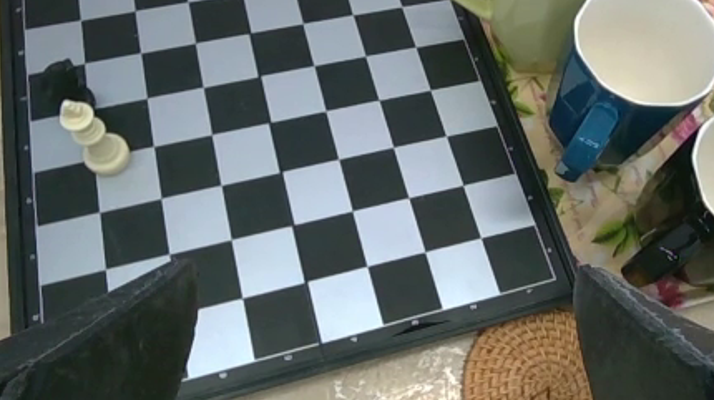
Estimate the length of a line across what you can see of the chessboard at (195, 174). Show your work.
Real size ≈ 31.3 cm
Edge pixels: (7, 203), (518, 127)
Size in pixels = √((518 - 7)² + (203 - 127)²) = 517 px
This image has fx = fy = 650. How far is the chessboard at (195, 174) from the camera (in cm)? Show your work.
Depth = focal length · real size / size in pixels = 650 · 31.3 / 517 = 39.4 cm
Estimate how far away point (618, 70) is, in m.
0.371
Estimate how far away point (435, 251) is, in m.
0.387
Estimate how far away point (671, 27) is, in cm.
36.9
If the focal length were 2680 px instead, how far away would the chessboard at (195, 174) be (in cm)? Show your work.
Depth = focal length · real size / size in pixels = 2680 · 31.3 / 517 = 162.3 cm
